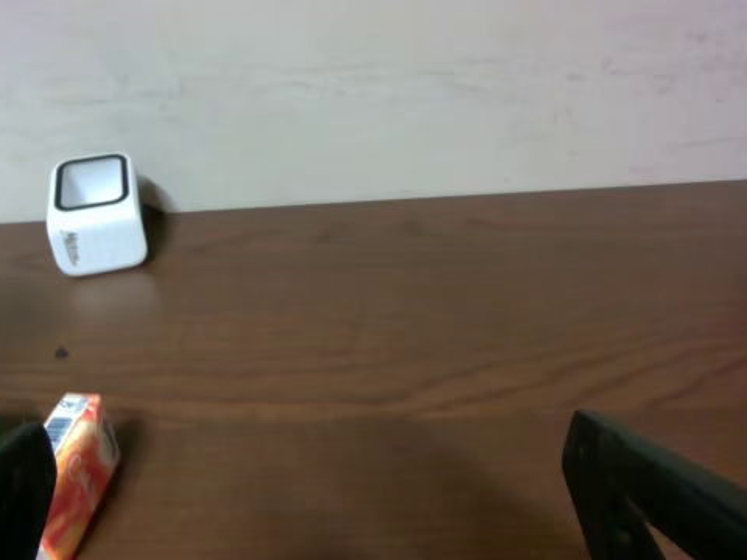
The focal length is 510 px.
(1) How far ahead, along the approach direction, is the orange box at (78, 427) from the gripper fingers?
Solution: 12.9 cm
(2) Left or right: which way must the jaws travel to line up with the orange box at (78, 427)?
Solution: left
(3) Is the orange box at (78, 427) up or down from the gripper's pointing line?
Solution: down
